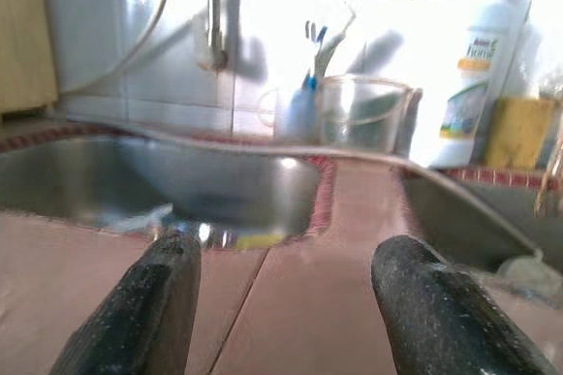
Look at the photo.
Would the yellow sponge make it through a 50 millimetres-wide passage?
no
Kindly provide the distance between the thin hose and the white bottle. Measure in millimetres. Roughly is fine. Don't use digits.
one hundred eighty-five millimetres
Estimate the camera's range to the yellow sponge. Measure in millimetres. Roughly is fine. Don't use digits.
five hundred five millimetres
